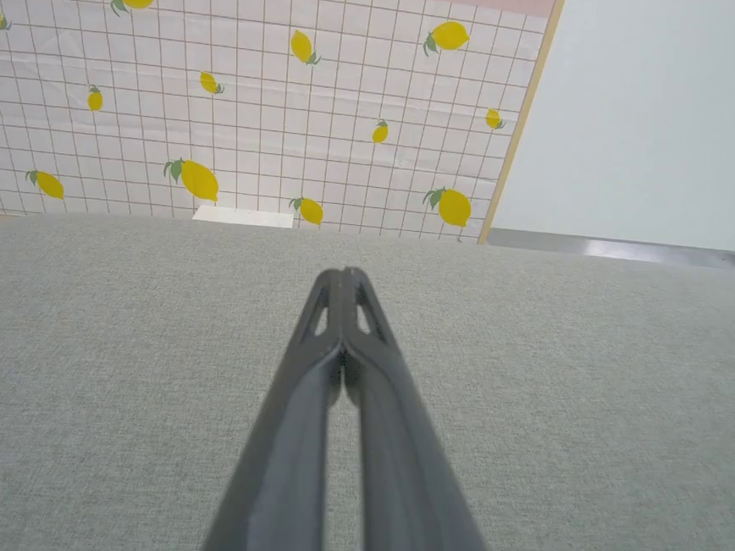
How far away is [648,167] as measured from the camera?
3.912 ft

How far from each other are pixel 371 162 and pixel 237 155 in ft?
0.968

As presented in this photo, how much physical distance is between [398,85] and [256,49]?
0.291 meters

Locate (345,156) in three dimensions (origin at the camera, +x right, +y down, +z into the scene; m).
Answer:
(-0.053, -0.265, 0.908)

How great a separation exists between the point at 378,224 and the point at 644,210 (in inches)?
32.46

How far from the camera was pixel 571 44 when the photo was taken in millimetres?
994

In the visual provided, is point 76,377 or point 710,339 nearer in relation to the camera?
point 76,377

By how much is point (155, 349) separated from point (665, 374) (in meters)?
0.369

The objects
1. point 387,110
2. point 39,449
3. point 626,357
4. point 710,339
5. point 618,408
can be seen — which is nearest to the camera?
point 39,449

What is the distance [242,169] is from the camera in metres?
0.898

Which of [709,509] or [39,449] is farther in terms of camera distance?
[709,509]

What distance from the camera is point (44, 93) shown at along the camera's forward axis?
75.8cm

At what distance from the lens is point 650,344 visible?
1.199 ft

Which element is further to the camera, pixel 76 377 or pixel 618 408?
pixel 618 408

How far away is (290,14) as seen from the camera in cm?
74.4

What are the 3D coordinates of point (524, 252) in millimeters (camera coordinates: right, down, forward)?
(175, -27, 492)

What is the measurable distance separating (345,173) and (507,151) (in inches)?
14.04

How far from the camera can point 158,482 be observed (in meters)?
0.197

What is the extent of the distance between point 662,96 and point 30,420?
1383 millimetres

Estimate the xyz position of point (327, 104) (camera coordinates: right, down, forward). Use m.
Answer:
(-0.086, -0.355, 0.842)

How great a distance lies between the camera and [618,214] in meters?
1.265

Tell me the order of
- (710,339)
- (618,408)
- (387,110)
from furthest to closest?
1. (387,110)
2. (710,339)
3. (618,408)

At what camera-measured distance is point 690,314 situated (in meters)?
0.421
